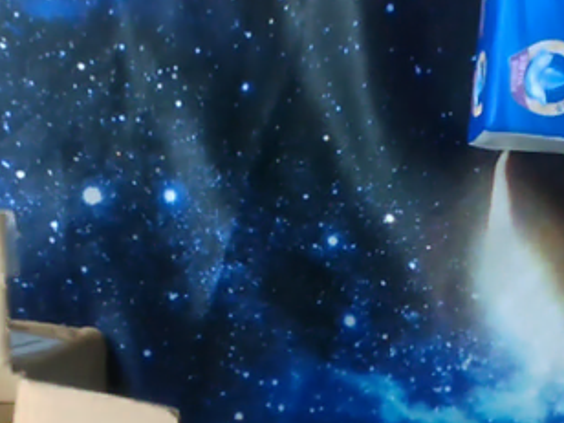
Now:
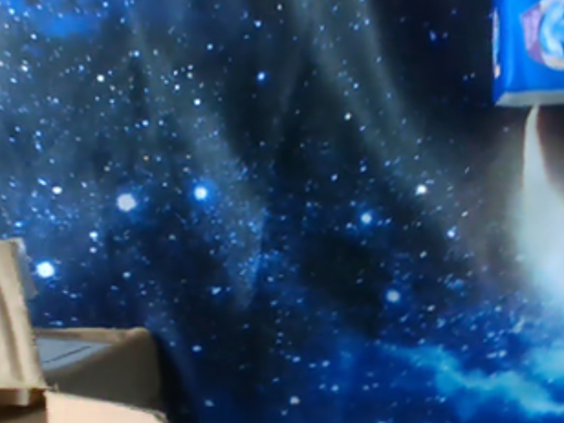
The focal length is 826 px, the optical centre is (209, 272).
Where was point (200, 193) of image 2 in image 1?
[169, 195]
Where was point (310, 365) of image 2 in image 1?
[259, 382]
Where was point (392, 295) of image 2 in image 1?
[349, 320]
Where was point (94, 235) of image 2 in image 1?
[54, 225]
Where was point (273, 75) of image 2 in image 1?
[257, 88]
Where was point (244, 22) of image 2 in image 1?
[234, 31]
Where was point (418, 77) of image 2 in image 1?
[398, 109]
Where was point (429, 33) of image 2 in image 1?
[414, 67]
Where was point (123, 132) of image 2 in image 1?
[98, 124]
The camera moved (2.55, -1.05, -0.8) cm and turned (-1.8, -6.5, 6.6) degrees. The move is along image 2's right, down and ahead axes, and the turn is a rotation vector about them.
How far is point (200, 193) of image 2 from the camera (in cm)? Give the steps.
In image 1: (169, 195)
Lens distortion: small
Corrected for the turn = (169, 195) rotated by (1.8, 6.5, -6.6) degrees = (253, 168)
Parallax in x = 253 - 200 = 53 px
Pixels from centre = 253 - 209 = 44 px
Depth = (focal length * move right - pixels from centre * move ahead) / parallax = (826 * 2.55 - 44 * (-0.8)) / 53 = (2106.3 - (-35.2)) / 53 = 2141.5 / 53 = 40.4 cm
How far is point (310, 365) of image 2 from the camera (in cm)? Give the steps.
In image 1: (259, 382)
Lens distortion: small
Corrected for the turn = (259, 382) rotated by (1.8, 6.5, -6.6) degrees = (365, 345)
Parallax in x = 365 - 310 = 55 px
Pixels from centre = 365 - 209 = 156 px
Depth = (focal length * move right - pixels from centre * move ahead) / parallax = (826 * 2.55 - 156 * (-0.8)) / 55 = (2106.3 - (-124.8)) / 55 = 2231.1 / 55 = 40.6 cm
